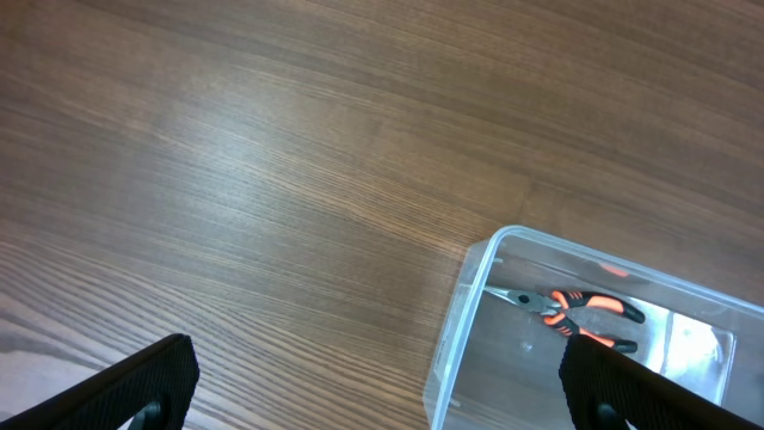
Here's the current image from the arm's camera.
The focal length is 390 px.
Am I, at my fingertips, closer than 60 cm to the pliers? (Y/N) Y
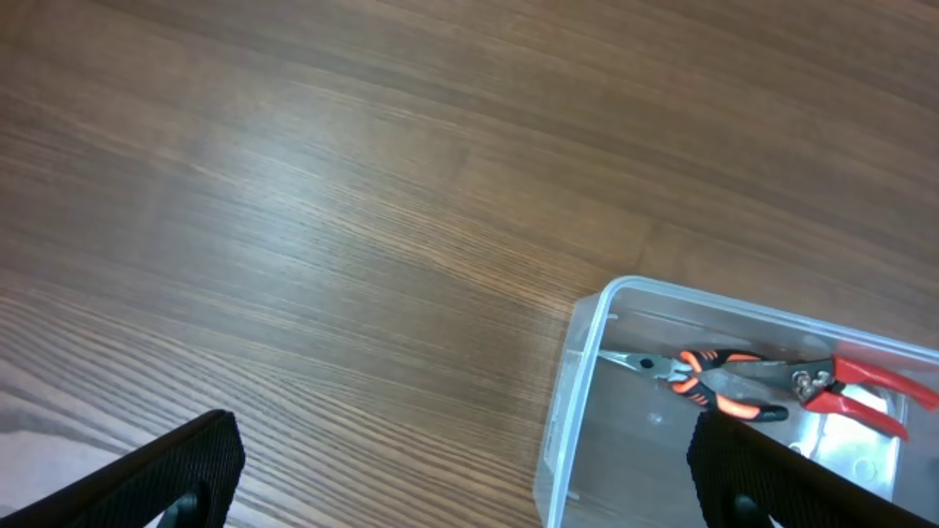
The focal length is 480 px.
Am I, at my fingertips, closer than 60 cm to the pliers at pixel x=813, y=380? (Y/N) Y
